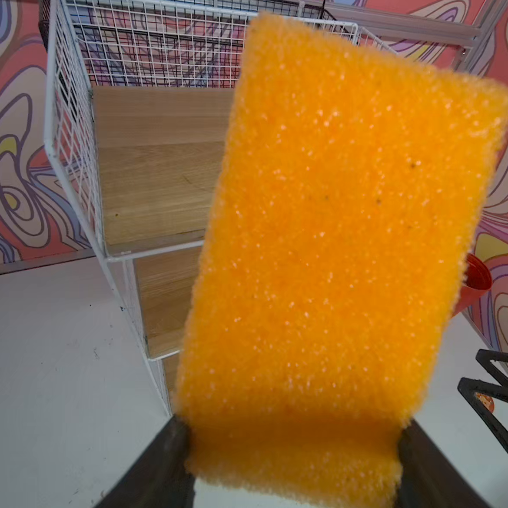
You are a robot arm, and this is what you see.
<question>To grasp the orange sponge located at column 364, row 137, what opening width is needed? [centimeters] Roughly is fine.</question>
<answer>Around 6 centimeters</answer>
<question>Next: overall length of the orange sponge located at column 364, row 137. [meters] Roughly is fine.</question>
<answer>Around 0.11 meters</answer>
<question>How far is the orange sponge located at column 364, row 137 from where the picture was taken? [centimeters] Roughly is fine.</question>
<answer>Around 7 centimeters</answer>
